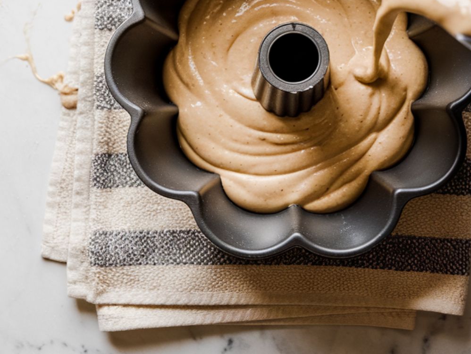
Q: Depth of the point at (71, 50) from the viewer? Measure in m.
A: Approximately 0.705 m.
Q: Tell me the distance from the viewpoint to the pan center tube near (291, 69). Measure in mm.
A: Approximately 663 mm.
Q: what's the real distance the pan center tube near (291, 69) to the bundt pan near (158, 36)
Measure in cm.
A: Approximately 9.4 cm.
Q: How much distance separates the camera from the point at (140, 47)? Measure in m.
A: Approximately 0.633 m.
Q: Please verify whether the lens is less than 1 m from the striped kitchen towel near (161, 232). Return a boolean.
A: True
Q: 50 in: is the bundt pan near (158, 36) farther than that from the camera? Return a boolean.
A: False
